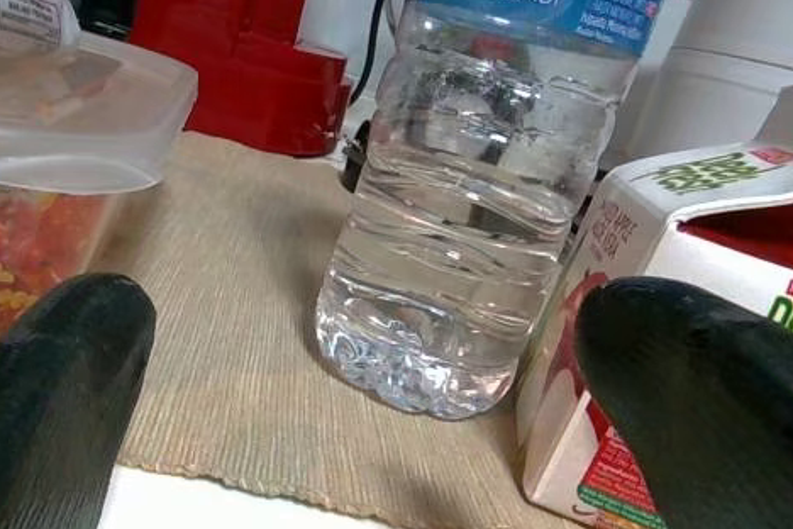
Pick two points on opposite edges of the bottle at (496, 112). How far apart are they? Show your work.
Actual span ≈ 5.5 cm
Opposite edges: (383, 75), (602, 148)
Span in pixels = √((602 - 383)² + (148 - 75)²) = 231 px
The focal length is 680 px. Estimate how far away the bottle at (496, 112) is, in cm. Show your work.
Depth = focal length × actual span / span in pixels = 680 × 5.5 / 231 = 16.2 cm
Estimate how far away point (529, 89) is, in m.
0.150
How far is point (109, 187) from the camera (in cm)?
12.2
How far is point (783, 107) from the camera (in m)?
0.167
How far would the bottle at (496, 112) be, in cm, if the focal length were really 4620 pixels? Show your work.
Depth = focal length × actual span / span in pixels = 4620 × 5.5 / 231 = 110.0 cm
